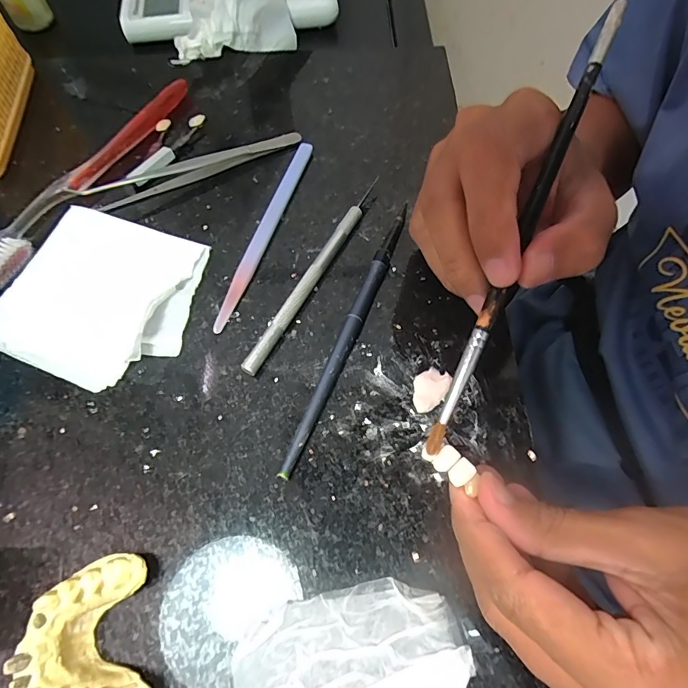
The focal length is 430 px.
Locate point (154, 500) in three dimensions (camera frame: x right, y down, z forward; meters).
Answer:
(-0.083, 0.069, 0.188)

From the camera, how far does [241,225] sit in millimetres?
254

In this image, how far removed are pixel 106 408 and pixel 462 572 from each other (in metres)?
0.177

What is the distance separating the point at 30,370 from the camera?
0.706 feet

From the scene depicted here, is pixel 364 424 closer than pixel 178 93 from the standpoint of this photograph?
Yes

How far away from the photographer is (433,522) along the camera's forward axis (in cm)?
18.4

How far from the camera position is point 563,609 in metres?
0.125

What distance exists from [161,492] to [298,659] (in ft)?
0.288

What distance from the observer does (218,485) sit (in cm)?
19.1

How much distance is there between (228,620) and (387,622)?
63 mm

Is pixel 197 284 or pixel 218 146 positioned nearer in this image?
pixel 197 284

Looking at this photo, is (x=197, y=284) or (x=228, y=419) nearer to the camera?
(x=228, y=419)

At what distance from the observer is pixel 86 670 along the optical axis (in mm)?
156

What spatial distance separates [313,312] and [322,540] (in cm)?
11.1

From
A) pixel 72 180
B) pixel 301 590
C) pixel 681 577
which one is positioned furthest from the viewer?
pixel 72 180

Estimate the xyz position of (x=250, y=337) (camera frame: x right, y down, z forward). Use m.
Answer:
(-0.049, -0.003, 0.223)

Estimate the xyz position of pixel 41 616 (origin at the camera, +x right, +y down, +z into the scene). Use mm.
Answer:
(-107, 97, 151)

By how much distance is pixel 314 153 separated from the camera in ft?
0.909

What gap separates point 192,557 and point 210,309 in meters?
0.120

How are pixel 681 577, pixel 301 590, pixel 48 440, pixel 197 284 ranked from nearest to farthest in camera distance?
pixel 681 577 → pixel 301 590 → pixel 48 440 → pixel 197 284

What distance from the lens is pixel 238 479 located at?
0.632ft

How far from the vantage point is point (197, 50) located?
0.300 m

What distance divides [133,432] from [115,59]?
30.9 centimetres
